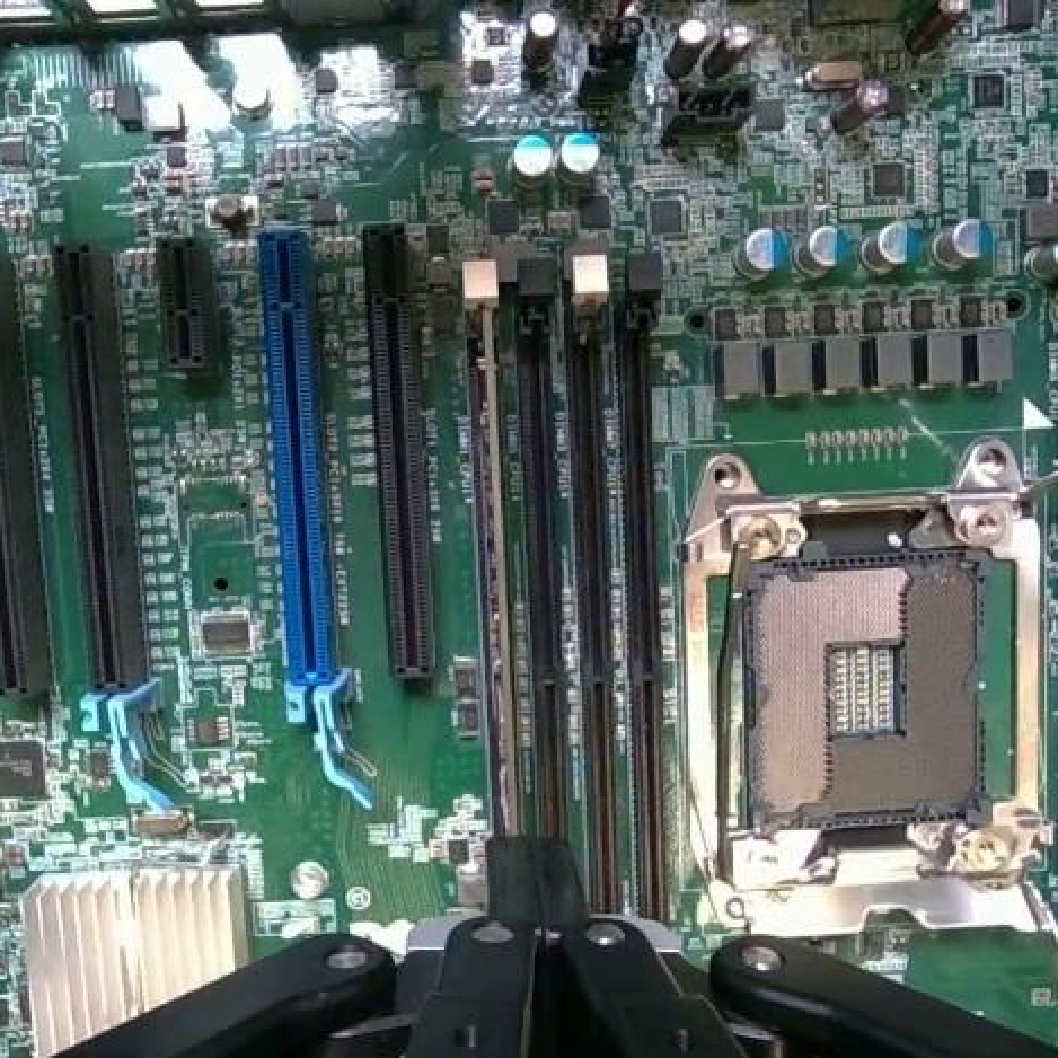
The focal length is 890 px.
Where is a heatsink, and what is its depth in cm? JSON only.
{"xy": [125, 941], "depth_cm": 18.6}
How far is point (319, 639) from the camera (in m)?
0.181
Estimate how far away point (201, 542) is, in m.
0.188
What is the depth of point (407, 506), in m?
0.182
